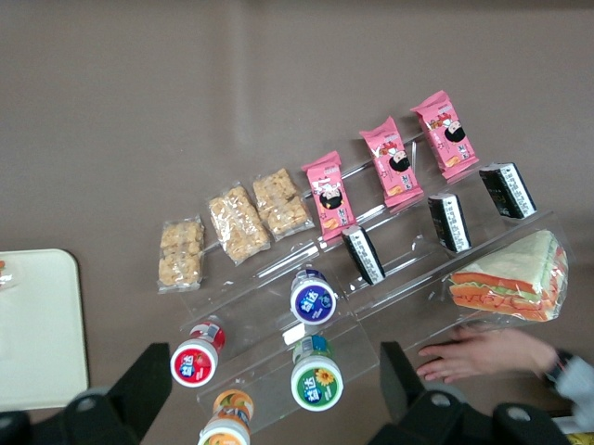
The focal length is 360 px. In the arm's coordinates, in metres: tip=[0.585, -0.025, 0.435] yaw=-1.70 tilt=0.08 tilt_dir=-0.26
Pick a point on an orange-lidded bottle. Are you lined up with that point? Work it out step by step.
Orange-lidded bottle: pixel (227, 420)
Going straight down, the gripper lands at: (294, 241)
Offset right in the image ~ -0.074 m
Offset up in the image ~ -0.175 m
Image right, in the arm's axes = (cos(yaw), sin(yaw)) = (cos(-1.70), sin(-1.70)) = (-0.129, -0.992)
Image up, in the arm's axes = (-sin(yaw), cos(yaw)) = (0.992, -0.129)
Move = offset right * image right + offset up * image up = -0.074 * (-0.129, -0.992) + (-0.175) * (0.992, -0.129) = (-0.164, 0.096) m
Goal = tip + move = (0.585, -0.025) + (-0.164, 0.096) = (0.421, 0.071) m
Length of the move = sqrt((-0.164)**2 + 0.096**2) = 0.190 m
Lined up (within 0.02 m)? 0.190 >= 0.02, so no
